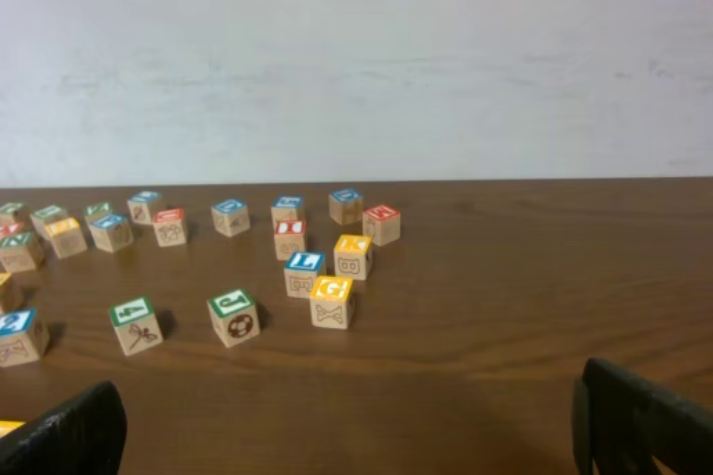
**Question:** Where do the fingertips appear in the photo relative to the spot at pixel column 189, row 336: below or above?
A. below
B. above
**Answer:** A. below

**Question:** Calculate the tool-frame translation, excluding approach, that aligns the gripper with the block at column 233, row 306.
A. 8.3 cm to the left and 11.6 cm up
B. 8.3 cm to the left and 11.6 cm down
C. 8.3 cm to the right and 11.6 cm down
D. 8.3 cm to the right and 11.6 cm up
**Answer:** B. 8.3 cm to the left and 11.6 cm down

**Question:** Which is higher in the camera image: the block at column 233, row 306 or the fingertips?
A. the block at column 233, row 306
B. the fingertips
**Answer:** A. the block at column 233, row 306

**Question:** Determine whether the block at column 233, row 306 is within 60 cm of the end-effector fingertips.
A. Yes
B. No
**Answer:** A. Yes

